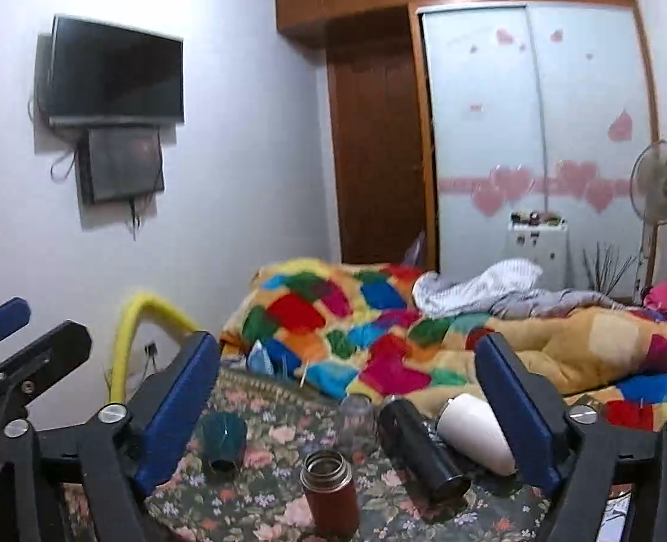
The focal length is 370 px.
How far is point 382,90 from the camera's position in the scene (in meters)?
2.806

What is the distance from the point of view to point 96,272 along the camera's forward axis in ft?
4.274

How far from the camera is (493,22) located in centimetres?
179.3

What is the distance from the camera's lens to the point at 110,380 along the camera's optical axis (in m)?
1.356

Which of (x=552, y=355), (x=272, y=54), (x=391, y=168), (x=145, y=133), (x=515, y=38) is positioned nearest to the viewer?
(x=552, y=355)

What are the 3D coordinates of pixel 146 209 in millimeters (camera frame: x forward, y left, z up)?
(1530, 849, 264)

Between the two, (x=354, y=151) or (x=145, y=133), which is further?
(x=354, y=151)

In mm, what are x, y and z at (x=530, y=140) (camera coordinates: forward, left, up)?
(1940, -1197, 775)

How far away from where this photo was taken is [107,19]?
1.124 m

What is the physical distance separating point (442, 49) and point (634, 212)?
1610mm

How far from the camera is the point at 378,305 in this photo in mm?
1270

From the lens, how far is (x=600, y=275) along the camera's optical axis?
190.2 cm

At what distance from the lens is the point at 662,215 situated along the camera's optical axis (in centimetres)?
129.7

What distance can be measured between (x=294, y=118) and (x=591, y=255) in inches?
91.90

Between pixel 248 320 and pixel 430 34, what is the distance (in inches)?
81.58

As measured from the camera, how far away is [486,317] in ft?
3.226

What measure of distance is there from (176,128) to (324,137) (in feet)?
5.590

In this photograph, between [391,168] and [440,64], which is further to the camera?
[391,168]

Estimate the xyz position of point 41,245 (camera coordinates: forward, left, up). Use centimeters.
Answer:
(106.2, 107.6, 6.8)

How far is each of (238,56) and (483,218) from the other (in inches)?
73.29

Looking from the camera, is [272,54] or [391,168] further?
[391,168]

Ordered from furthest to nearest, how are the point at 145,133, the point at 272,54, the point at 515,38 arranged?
the point at 272,54
the point at 515,38
the point at 145,133

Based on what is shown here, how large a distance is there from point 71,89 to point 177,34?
0.766 metres
